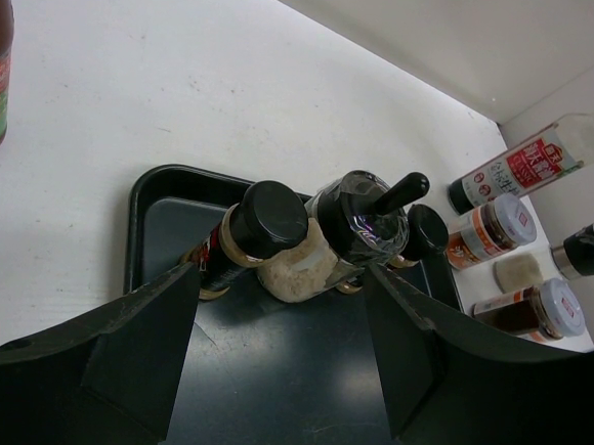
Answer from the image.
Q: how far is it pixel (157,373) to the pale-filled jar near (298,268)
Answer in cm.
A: 18.0
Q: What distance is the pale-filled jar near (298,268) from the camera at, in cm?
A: 28.4
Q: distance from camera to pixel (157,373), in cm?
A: 10.8
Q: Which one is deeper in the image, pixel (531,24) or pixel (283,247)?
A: pixel (531,24)
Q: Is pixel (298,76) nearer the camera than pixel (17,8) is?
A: No.
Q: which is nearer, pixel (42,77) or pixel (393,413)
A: pixel (393,413)
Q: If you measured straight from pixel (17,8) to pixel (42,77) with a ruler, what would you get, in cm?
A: 6.4
